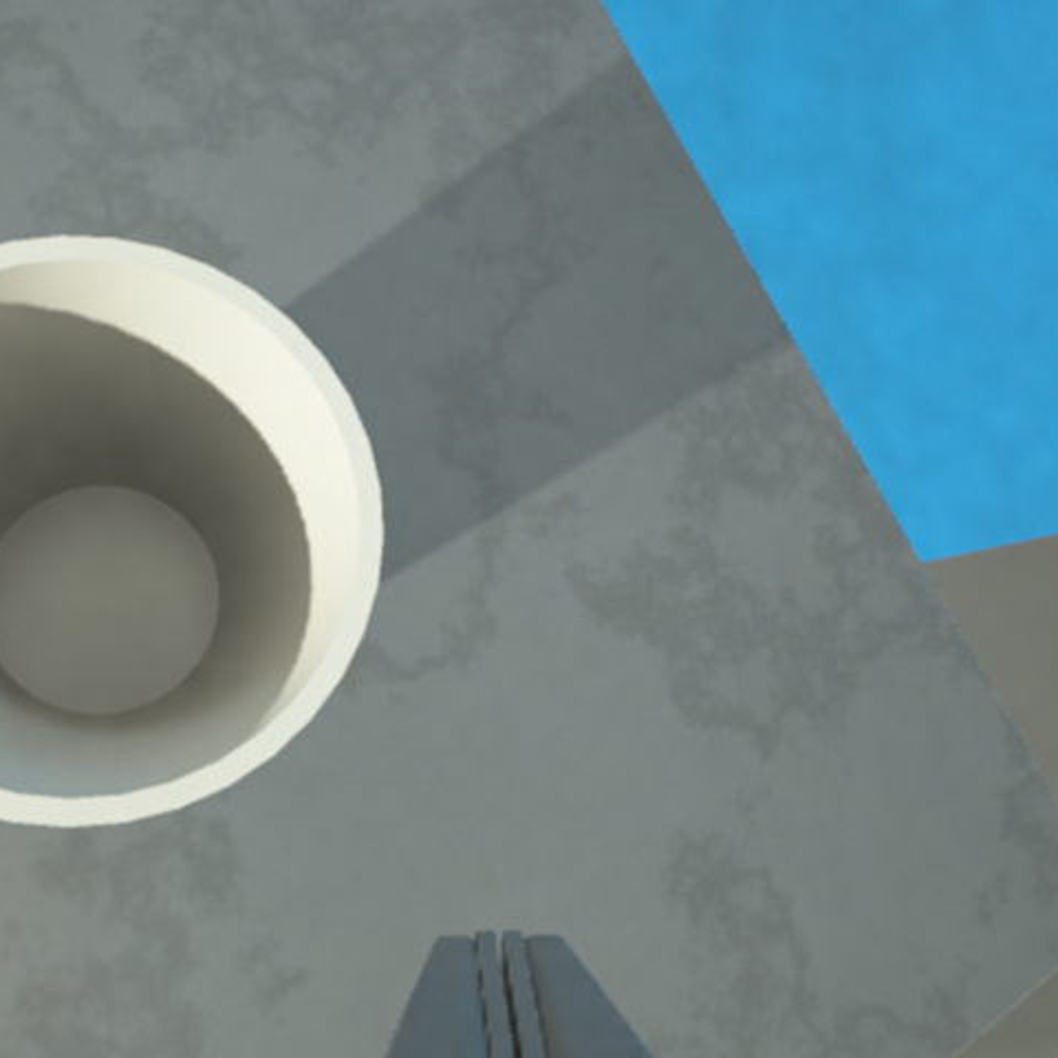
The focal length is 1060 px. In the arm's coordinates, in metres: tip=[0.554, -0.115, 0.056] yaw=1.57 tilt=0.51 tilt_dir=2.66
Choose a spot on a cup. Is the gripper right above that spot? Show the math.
Cup: at (71, 532)
Spot straight below the gripper: (322, 859)
Offset right in the picture: about -0.050 m
Offset up in the picture: about 0.062 m
Picture right, in the arm's axes = (cos(yaw), sin(yaw)) = (cos(1.57), sin(1.57)) = (0.001, 1.000)
Picture up, in the arm's axes = (-sin(yaw), cos(yaw)) = (-1.000, 0.001)
Move = offset right * picture right + offset up * picture up = -0.050 * (0.001, 1.000) + 0.062 * (-1.000, 0.001) = (-0.062, -0.050) m
Goal = tip + move = (0.554, -0.115) + (-0.062, -0.050) = (0.492, -0.165) m
Distance to move = sqrt((-0.062)^2 + (-0.050)^2) = 0.080 m
Lined up (within 0.02 m)? 0.080 >= 0.02, so no
